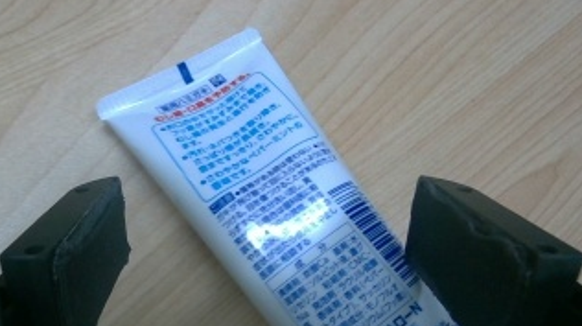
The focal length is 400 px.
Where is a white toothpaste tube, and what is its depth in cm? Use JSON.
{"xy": [216, 128], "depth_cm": 12.5}
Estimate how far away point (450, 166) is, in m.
0.15
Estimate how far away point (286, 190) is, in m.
0.11
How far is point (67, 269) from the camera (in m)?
0.07
